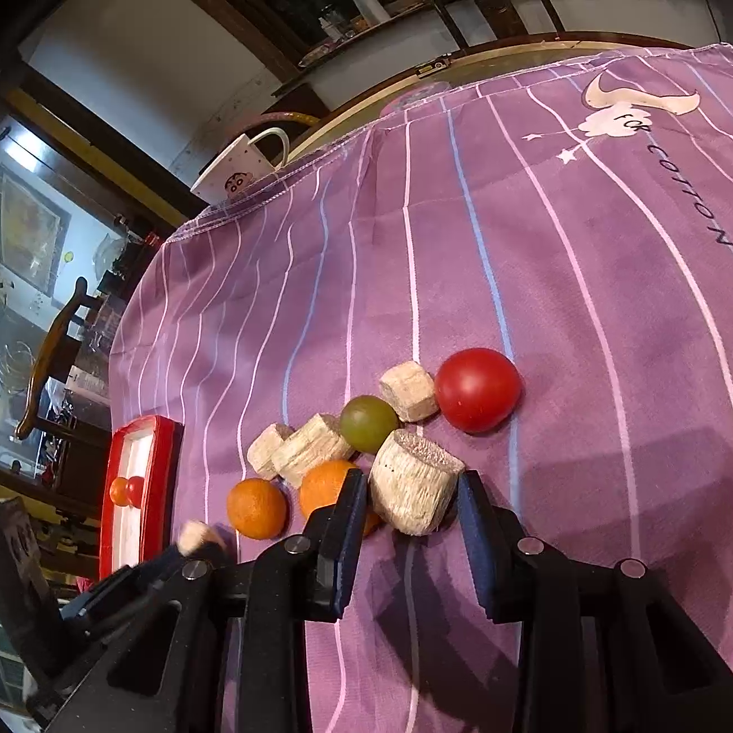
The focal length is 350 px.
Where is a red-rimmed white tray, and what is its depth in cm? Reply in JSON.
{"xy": [143, 441], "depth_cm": 32.9}
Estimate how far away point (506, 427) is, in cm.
13.1
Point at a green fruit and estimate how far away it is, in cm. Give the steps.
Pixel: (369, 421)
Edge pixels: (349, 443), (384, 401)
Span in pixels = √((384 − 349)² + (443 − 401)²) = 55 px
Real span ≈ 2.4 cm
Distance from the camera = focal length × real span ÷ span in pixels = 350 × 2.4 ÷ 55 = 15.3 cm
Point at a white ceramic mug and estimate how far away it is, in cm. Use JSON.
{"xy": [240, 164], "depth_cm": 31.1}
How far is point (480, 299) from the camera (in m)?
0.159
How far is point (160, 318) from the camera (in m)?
0.379
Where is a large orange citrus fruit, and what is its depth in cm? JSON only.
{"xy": [256, 505], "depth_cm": 15.4}
